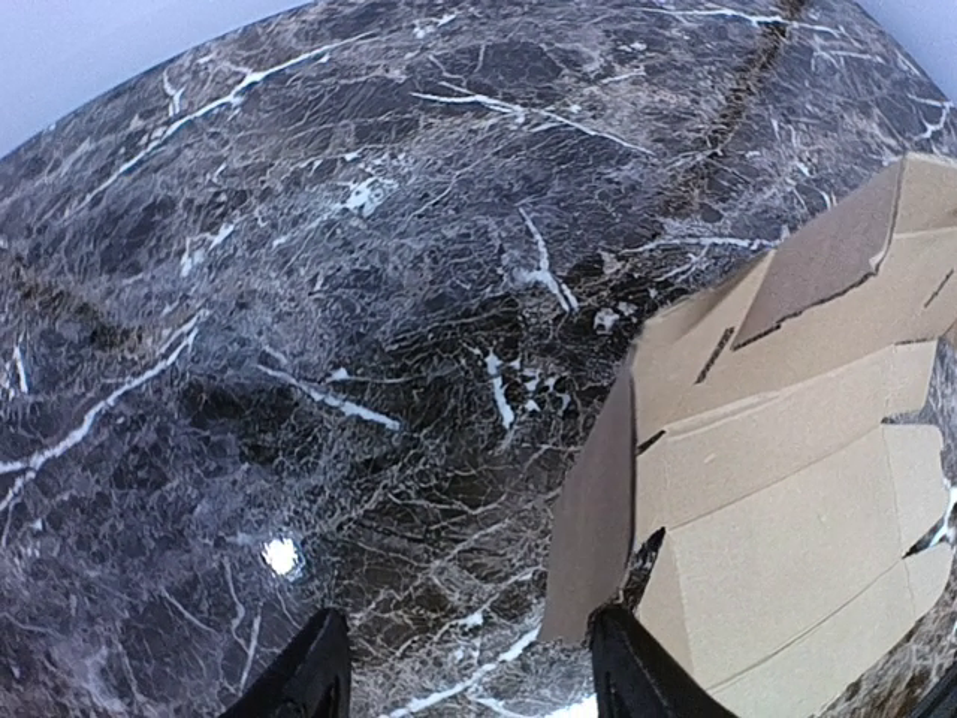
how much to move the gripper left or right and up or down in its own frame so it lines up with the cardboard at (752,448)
Right: 144 millimetres / down: 48 millimetres
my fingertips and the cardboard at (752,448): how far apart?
Approximately 201 millimetres
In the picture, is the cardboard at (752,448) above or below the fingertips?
Above
